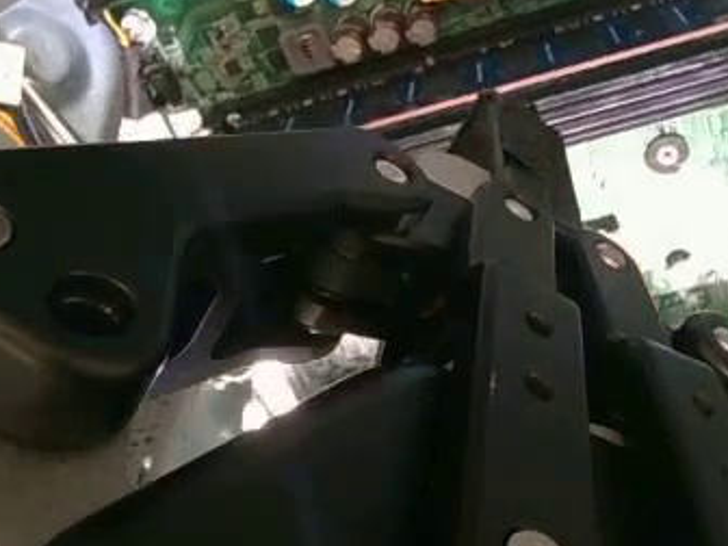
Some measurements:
Of the point at x=618, y=412 and the ram near x=661, y=16, which lies nearer to the camera?
the point at x=618, y=412
Find which of the point at x=50, y=152 and the point at x=113, y=59 lies farther from the camera.
the point at x=113, y=59
When you look at this photo, can you tell me which of the two, the point at x=464, y=293 or the point at x=135, y=401, is positioned farther away from the camera that took it?
the point at x=464, y=293
How far apart, point to point, are the point at x=341, y=471 and the ram near x=661, y=16?
14.5 cm
